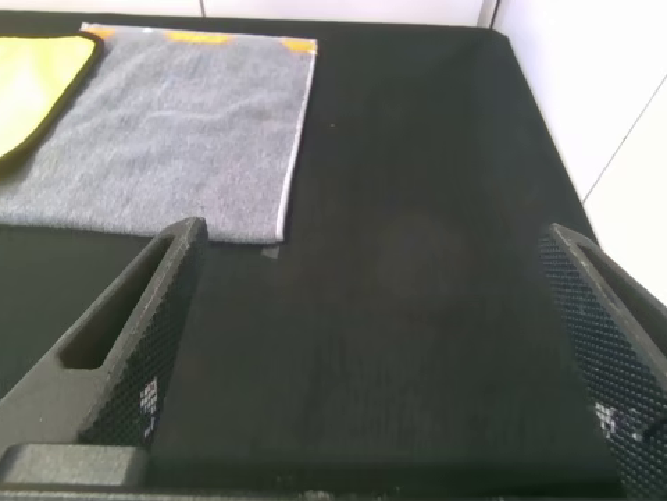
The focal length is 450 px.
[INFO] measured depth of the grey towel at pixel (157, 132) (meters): 0.473
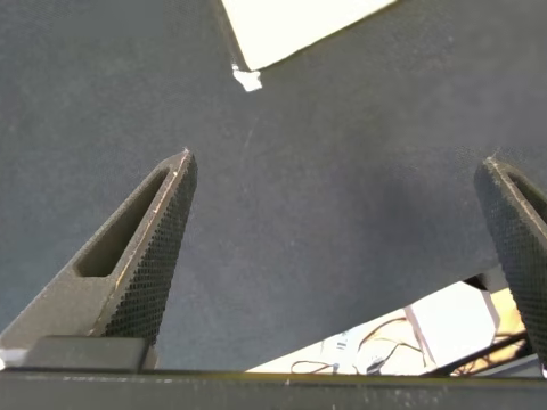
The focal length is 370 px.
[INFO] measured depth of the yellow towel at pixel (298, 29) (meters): 0.259
